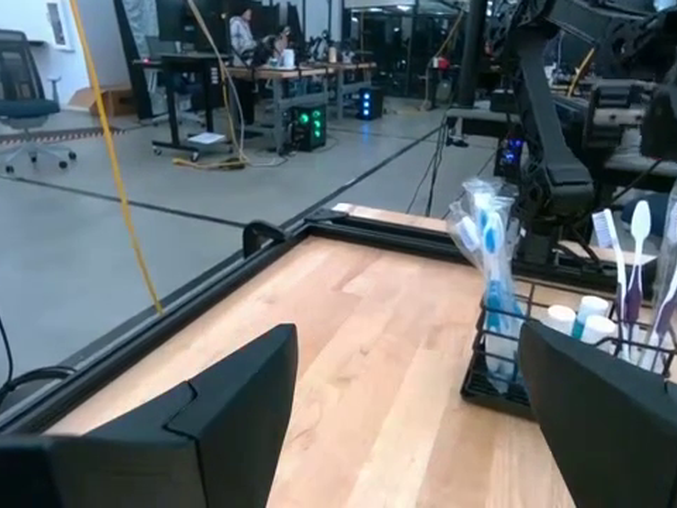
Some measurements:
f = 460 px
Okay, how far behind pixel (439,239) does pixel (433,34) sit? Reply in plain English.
Pixel (433,34) sits deeper in the scene than pixel (439,239), by 485 centimeters.
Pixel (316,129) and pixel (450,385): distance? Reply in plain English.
Pixel (316,129) and pixel (450,385) are 497 centimeters apart.
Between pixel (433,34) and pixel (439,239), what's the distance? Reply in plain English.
Taking depth into account, pixel (433,34) and pixel (439,239) are 563 centimeters apart.
